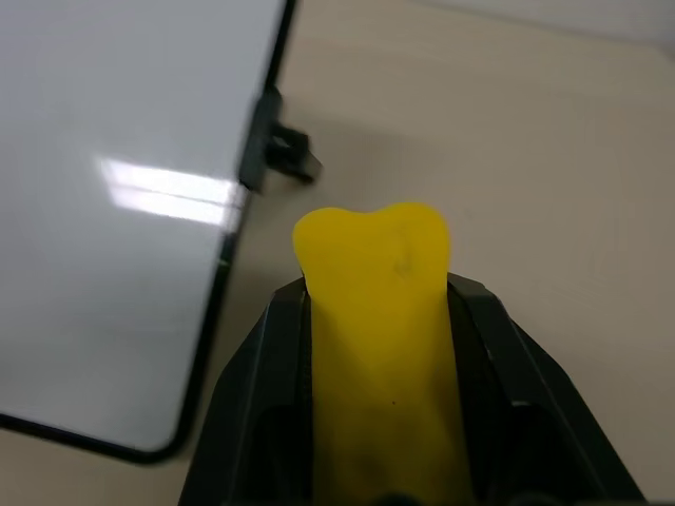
If I drew a straight line from pixel (x=392, y=369) to pixel (x=313, y=310), how long would it be (cm)? No need to be exact. Answer in JSON.
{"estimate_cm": 2}
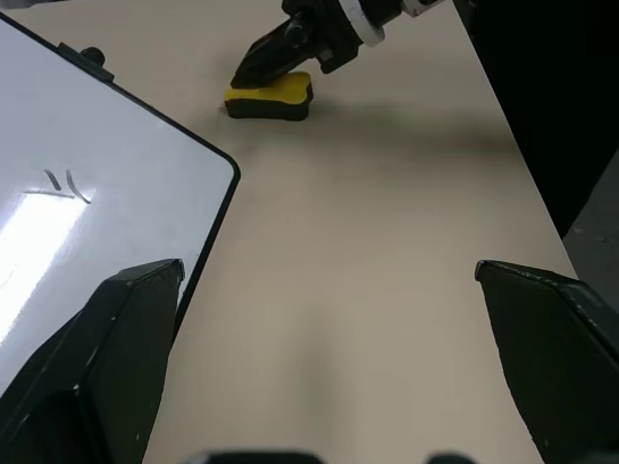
If I drew a straight line from the yellow eraser @ (x=268, y=94) to pixel (x=248, y=62), how long would it be (cm)? No need to be exact. Answer in JSON.
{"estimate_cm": 3}
